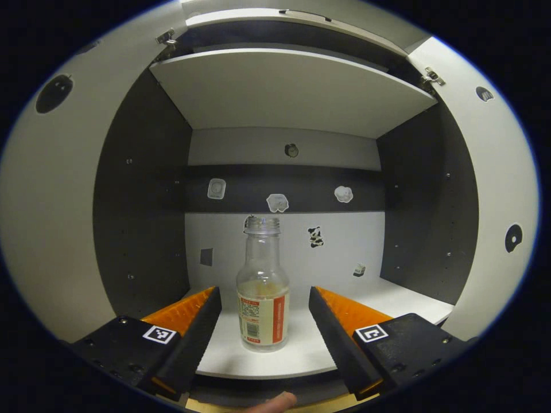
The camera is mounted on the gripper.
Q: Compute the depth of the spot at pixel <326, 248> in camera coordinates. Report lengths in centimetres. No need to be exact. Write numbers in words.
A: thirty-nine centimetres
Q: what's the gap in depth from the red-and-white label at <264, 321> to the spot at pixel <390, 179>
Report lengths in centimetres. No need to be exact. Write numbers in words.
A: twenty-three centimetres
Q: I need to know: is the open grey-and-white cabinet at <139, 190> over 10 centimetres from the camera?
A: yes
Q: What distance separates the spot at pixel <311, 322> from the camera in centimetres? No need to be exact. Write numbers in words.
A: twenty-five centimetres
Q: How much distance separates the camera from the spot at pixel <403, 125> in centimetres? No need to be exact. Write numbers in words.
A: thirty-one centimetres
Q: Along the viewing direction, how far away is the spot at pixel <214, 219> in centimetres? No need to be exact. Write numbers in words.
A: thirty-seven centimetres
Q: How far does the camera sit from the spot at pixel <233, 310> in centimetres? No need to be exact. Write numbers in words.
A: twenty-nine centimetres
